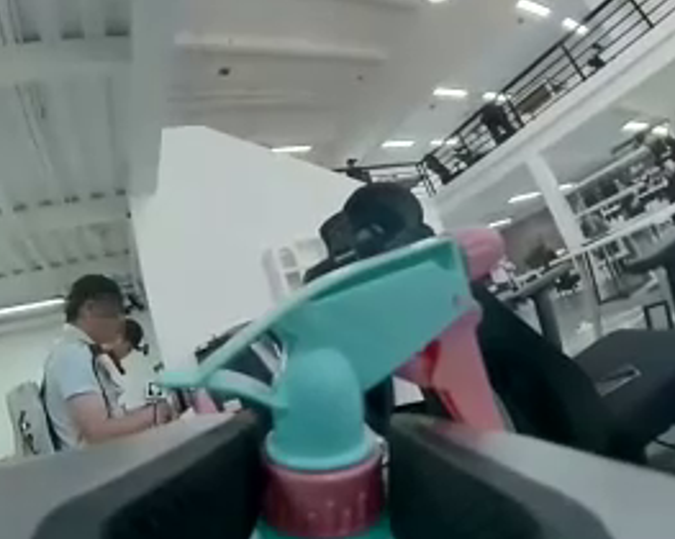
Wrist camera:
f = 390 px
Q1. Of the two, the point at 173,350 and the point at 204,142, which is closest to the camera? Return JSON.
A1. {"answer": "point at 173,350"}

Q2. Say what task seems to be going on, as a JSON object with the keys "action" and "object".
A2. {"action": "grasping", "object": "spray bottle"}

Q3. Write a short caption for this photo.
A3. Gripper holding a teal and pink spray bottle

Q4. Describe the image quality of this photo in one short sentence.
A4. The image is soft and low in detail, with the background looking blurry.

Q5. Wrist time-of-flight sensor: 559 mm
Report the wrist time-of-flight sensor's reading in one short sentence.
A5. The wrist time-of-flight sensor reads 559 mm.

